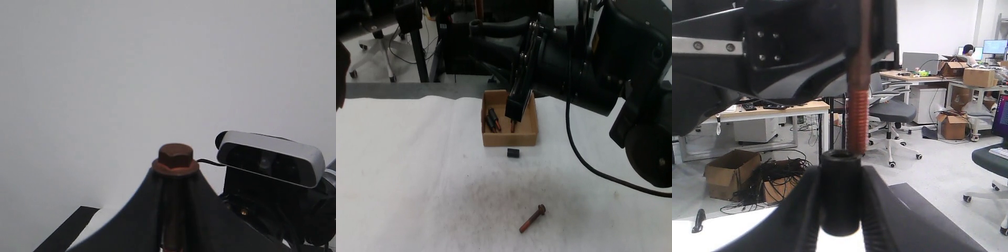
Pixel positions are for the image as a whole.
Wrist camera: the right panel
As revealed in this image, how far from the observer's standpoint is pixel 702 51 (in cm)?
12.9

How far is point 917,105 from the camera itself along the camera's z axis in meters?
3.409

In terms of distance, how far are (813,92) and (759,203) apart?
6.127 feet

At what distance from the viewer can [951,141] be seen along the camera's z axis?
301.3 centimetres

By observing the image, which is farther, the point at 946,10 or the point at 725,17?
the point at 946,10

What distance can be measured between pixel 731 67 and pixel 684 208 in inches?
81.84

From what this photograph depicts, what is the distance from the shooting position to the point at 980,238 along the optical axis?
152.8 centimetres

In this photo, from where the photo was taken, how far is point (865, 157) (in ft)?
8.523

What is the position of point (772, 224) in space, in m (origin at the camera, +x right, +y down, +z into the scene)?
(-0.019, 0.031, 0.072)

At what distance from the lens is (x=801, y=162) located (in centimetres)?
205.1

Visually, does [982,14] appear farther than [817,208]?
Yes

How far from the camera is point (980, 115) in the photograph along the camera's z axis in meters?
1.918

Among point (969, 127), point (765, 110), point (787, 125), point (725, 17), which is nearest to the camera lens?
point (725, 17)

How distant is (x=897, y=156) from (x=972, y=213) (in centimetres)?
96.4

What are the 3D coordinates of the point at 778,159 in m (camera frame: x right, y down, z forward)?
(-0.602, 0.448, 2.507)

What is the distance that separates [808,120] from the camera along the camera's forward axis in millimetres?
3519

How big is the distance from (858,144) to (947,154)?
9.331ft
